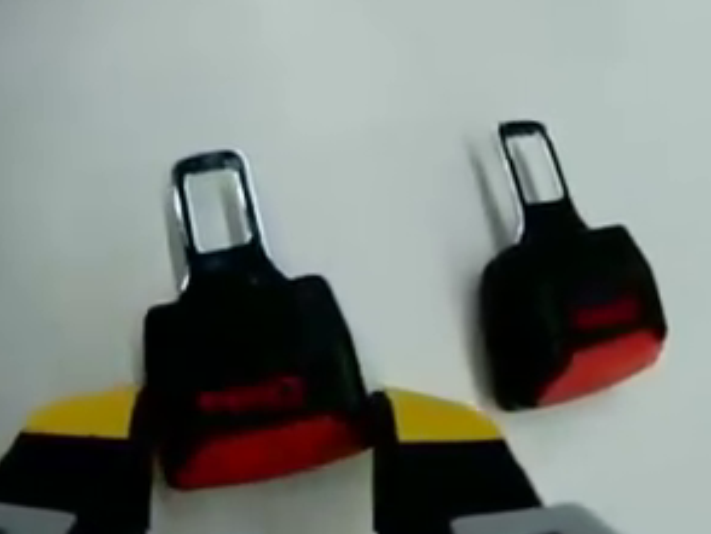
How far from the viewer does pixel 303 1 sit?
0.170m

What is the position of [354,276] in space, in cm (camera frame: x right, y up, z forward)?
(0.0, -0.3, 14.3)

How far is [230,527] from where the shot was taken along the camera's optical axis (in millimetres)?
118

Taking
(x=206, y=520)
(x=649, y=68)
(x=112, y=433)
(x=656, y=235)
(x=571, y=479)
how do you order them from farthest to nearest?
(x=649, y=68)
(x=656, y=235)
(x=571, y=479)
(x=206, y=520)
(x=112, y=433)

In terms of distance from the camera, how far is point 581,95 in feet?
0.592

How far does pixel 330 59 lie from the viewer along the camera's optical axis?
0.537 ft

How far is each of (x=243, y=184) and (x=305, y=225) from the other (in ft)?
0.070

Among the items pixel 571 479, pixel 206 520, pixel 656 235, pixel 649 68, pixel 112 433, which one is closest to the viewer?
pixel 112 433

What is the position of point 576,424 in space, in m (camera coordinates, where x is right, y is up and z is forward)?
(0.069, -0.050, 0.143)

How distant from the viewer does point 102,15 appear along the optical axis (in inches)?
6.05

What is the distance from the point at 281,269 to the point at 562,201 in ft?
0.292

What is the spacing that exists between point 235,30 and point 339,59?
0.038 metres

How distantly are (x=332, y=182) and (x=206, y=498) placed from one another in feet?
0.314

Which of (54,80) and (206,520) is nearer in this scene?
(206,520)

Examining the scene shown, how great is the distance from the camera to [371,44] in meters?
0.169

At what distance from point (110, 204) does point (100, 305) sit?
0.031 metres

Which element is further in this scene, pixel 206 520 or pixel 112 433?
pixel 206 520

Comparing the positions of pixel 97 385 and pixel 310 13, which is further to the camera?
pixel 310 13

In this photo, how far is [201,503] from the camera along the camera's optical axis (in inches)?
4.65

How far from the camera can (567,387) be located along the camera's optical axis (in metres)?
0.128

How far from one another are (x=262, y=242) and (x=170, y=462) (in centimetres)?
6.4

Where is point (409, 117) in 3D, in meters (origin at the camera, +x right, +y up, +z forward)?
(0.019, 0.048, 0.162)

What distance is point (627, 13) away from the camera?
20.5 cm
